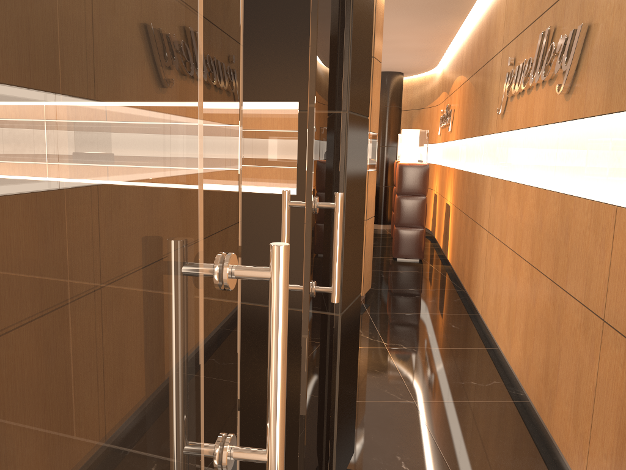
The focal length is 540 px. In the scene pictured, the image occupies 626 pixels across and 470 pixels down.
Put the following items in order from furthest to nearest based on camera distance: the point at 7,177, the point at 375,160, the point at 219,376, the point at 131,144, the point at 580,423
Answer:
the point at 375,160 > the point at 580,423 > the point at 219,376 > the point at 131,144 > the point at 7,177

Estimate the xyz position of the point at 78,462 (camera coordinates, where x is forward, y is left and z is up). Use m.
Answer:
(0.35, 0.15, -0.15)

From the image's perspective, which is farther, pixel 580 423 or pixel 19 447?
pixel 580 423

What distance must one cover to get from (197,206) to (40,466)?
0.30 metres

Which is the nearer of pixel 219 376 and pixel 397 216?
pixel 219 376

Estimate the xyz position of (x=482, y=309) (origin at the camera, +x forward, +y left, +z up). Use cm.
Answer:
(523, -164, -72)

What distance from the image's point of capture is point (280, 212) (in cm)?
242

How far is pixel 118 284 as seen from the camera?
0.39 meters

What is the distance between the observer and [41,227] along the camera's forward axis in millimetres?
302

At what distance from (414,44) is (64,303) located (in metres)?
8.81

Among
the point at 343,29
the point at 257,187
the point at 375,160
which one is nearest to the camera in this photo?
the point at 343,29

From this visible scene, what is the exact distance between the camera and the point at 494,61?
523cm

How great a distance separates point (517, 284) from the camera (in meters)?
3.96

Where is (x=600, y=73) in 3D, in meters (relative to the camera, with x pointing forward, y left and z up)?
(2.60, -1.38, 0.78)

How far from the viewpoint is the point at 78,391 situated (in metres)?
0.35

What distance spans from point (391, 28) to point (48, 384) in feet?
25.3

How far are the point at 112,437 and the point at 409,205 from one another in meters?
8.02

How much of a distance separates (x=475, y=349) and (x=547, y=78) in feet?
7.68

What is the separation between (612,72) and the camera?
2458 millimetres

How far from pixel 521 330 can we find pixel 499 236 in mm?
1102

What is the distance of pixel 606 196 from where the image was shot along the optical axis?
8.11 feet

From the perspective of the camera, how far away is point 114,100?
0.37 meters

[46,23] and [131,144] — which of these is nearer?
[46,23]
